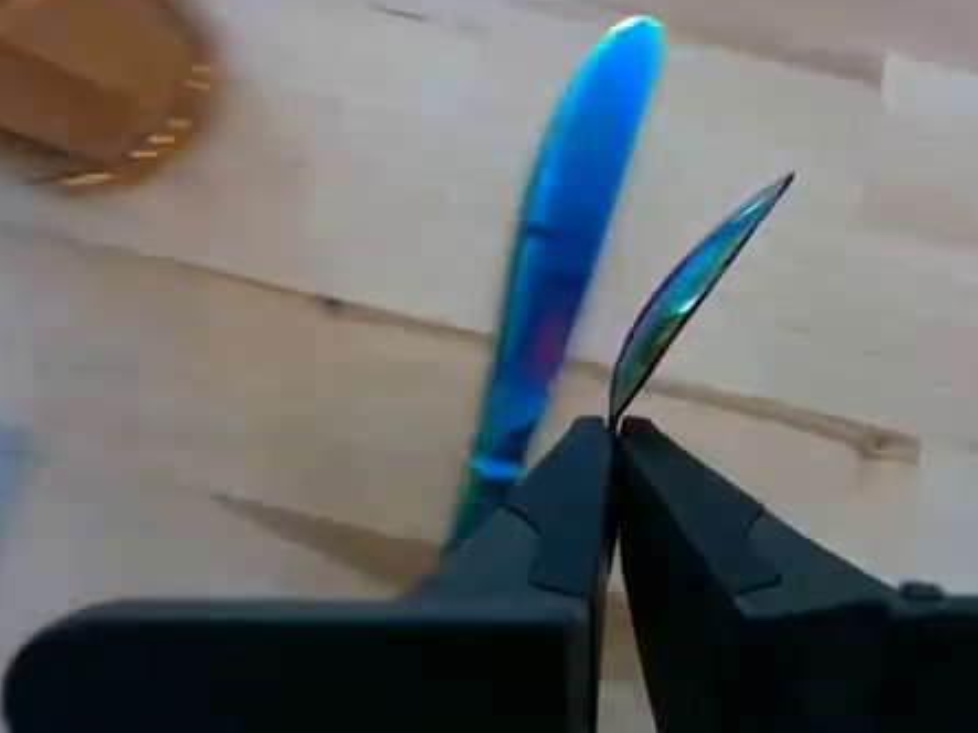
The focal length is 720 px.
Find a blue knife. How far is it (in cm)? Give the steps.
Position in the image: (579, 166)
Opposite edges: (510, 269), (583, 293)
Size in the image = √((583 − 510)² + (293 − 269)²) = 77 px
Actual size ≈ 1.8 cm
Depth = focal length × actual size ÷ size in the image = 720 × 1.8 ÷ 77 = 16.8 cm
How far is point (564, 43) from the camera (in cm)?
17.9
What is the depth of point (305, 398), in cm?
15.7
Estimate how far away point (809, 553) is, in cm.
6.6
